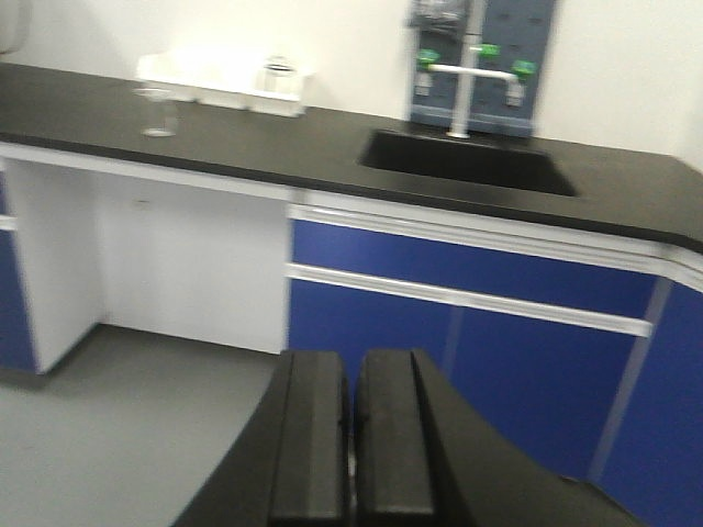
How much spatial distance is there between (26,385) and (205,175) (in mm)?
861

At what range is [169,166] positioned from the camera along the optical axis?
1.123 metres

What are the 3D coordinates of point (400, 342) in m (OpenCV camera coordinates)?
(0.110, 0.218, 1.241)

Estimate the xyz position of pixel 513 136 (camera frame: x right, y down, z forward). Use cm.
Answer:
(49.1, -33.7, 165.5)

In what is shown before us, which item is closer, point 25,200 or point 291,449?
point 291,449

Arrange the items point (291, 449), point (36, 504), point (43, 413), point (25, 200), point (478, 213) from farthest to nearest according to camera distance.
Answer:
1. point (43, 413)
2. point (25, 200)
3. point (36, 504)
4. point (478, 213)
5. point (291, 449)

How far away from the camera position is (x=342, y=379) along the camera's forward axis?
0.335 feet

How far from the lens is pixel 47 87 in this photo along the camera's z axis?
155.2 cm

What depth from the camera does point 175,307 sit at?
5.489 ft

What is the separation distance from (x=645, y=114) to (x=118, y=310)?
5.646 feet

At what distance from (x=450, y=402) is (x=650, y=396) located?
126.3cm

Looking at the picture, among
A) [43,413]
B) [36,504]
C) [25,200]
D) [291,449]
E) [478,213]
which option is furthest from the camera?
[43,413]

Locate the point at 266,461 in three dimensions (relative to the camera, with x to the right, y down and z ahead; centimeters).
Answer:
(-1.2, 3.1, 7.9)

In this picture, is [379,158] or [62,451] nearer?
[62,451]

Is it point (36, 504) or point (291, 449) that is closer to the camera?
point (291, 449)

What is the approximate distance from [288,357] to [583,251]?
110.4cm

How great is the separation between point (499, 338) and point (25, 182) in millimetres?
1147

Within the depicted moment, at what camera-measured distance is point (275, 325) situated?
5.401 ft

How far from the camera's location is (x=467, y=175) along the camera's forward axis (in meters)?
1.561

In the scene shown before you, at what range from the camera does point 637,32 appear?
155.6 centimetres

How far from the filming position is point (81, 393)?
1478 millimetres

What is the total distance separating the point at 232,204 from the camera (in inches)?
59.24

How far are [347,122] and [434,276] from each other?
0.631 metres
